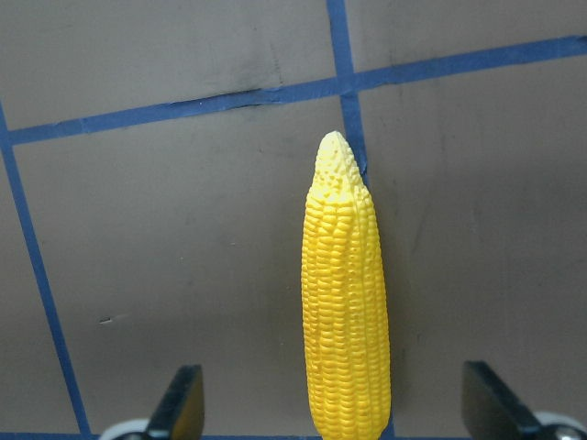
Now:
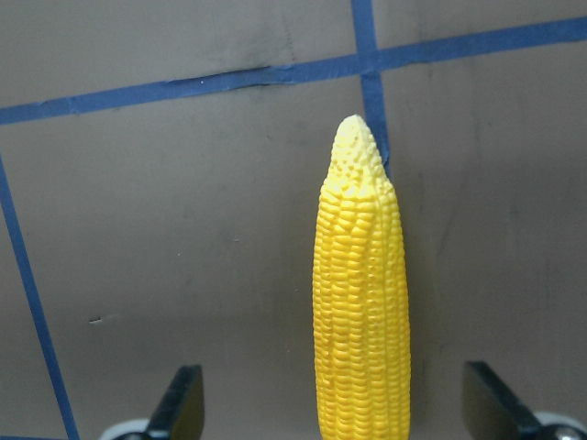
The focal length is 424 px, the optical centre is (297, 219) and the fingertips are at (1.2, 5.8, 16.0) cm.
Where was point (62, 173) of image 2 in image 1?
[75, 187]
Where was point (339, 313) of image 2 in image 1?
[324, 304]
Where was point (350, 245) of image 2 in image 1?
[333, 244]
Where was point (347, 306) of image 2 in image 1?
[331, 298]
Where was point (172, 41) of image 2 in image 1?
[174, 68]
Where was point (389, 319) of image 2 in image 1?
[368, 309]
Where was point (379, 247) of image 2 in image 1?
[357, 246]
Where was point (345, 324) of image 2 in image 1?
[329, 315]
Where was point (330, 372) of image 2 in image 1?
[318, 358]
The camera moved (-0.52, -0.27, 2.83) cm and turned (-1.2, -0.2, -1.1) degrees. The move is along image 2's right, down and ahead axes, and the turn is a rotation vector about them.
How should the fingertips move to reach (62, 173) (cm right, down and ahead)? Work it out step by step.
Same point in image 1: (75, 187)
Lens distortion: small
Corrected for the turn = (75, 187) rotated by (1.2, 0.2, 1.1) degrees = (77, 174)
Parallax in x = 77 - 62 = 15 px
Pixels from centre = 77 - 297 = -220 px
Depth = (focal length * move right - pixels from centre * move ahead) / parallax = (424 * (-0.52) - (-220) * 2.83) / 15 = (-220.48 - (-622.6)) / 15 = 402.12 / 15 = 26.8 cm
Right of the camera = (x - centre x) * depth / focal length = (62 - 297) * 26.8 / 424 = -14.9 cm
Down from the camera = (y - centre y) * depth / focal length = (173 - 219) * 26.8 / 424 = -2.9 cm
From the fingertips = (right, down, depth) - fingertips = (-14.9, -2.9, 26.8) - (1.2, 5.8, 16.0) = (-16.1, -8.7, 10.8) cm
Between the fingers? no
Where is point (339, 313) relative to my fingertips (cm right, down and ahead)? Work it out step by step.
Same point in image 1: (324, 304)
Lens distortion: small, but the point shifts too little to triangulate reliably
Depth by eye ≈ 20.1 cm
Right of the camera = (x - centre x) * depth / focal length = (339 - 297) * 20.1 / 424 = 2.0 cm
Down from the camera = (y - centre y) * depth / focal length = (313 - 219) * 20.1 / 424 = 4.5 cm
From the fingertips = (right, down, depth) - fingertips = (2.0, 4.5, 20.1) - (1.2, 5.8, 16.0) = (0.8, -1.3, 4.1) cm
Between the fingers? no
